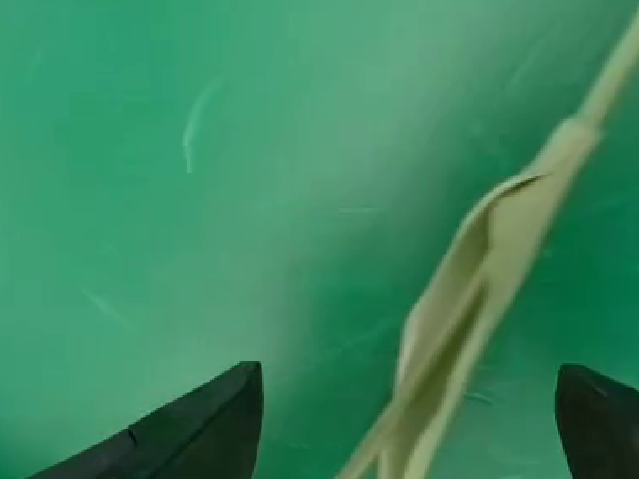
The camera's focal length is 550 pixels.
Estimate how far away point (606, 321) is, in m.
0.116
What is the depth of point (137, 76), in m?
0.122
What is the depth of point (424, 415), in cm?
13.0
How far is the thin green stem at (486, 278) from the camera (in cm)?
11.5
